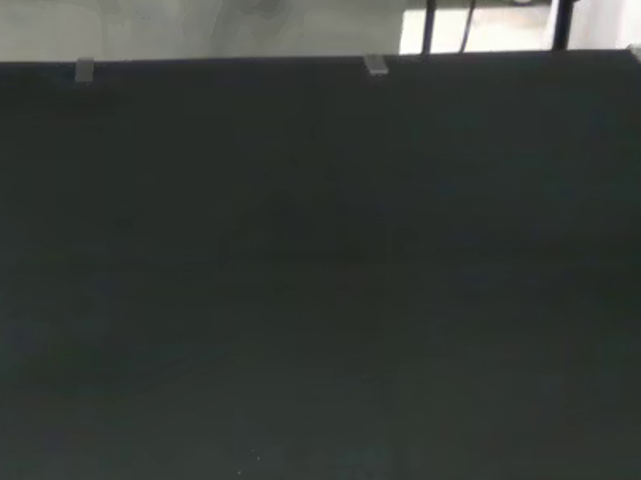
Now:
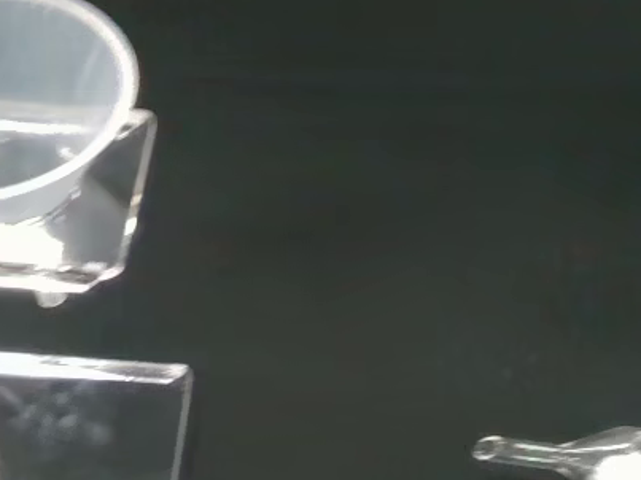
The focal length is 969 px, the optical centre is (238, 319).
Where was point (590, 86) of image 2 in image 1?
[295, 249]
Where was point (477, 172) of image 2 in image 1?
[211, 320]
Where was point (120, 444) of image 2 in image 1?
out of view
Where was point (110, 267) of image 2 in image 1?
out of view
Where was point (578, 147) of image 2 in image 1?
[286, 295]
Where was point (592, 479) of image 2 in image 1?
out of view
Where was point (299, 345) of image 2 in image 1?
[70, 471]
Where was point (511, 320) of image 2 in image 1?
[239, 431]
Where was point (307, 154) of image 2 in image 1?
[73, 319]
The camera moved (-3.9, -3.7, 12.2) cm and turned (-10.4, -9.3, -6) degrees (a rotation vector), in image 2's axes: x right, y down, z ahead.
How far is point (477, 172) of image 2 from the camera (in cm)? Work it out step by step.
In image 1: (211, 320)
Lens distortion: small
With the camera's turn undone = (211, 320) rotated by (10.4, 9.3, 6) degrees = (380, 147)
Parallax in x = 380 − 477 = -97 px
Pixels from centre = 380 − 238 = 142 px
Depth = (focal length × move right − pixels from centre × move ahead) / parallax = (969 × (-3.9) − 142 × 12.2) / (-97) = (-3779.1 − 1732.4) / (-97) = -5511.5 / (-97) = 56.8 cm
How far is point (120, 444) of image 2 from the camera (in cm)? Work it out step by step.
In image 1: out of view, so can't triangulate
Depth ≈ 46.0 cm
